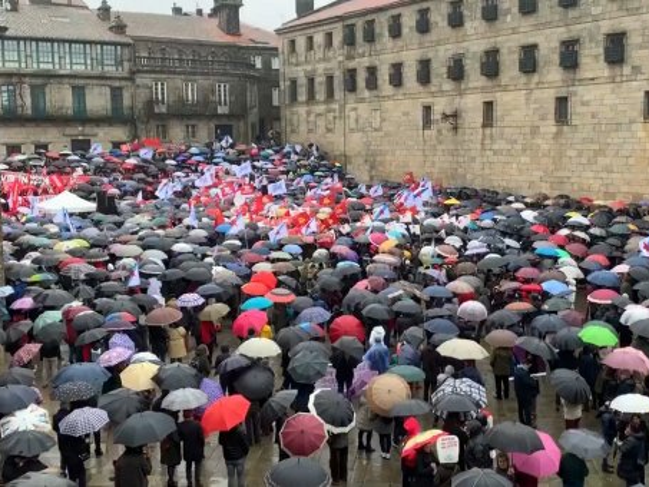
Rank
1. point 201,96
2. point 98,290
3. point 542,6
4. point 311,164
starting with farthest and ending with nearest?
point 201,96
point 311,164
point 542,6
point 98,290

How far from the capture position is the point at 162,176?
4188 centimetres

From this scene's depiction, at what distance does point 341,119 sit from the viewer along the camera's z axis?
172ft

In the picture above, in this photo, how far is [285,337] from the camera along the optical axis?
14.2 meters

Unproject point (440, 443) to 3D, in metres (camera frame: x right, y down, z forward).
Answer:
(1.31, 2.25, 9.70)

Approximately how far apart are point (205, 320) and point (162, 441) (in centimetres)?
598

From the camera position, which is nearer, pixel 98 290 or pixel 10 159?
pixel 98 290

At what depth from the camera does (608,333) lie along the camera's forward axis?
13.4 meters

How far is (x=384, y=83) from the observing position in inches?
1912

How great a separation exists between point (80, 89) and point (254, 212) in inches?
1197

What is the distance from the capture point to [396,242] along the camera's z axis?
75.2 ft

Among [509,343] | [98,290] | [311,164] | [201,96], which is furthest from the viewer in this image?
[201,96]

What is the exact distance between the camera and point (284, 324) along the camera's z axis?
18.2 metres

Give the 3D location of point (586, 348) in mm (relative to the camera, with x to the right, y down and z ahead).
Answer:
(4199, 1687, 13712)

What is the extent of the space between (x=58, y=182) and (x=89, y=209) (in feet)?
19.7

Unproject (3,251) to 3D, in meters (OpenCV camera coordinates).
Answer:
(-8.10, 0.20, 22.18)

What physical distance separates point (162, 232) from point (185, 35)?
40.6 metres

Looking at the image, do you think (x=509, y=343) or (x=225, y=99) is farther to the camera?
(x=225, y=99)

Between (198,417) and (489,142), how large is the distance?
3300cm

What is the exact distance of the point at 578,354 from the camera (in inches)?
592

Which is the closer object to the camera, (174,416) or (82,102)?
(174,416)

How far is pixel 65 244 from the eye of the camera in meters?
22.4

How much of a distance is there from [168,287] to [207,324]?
3.42 m
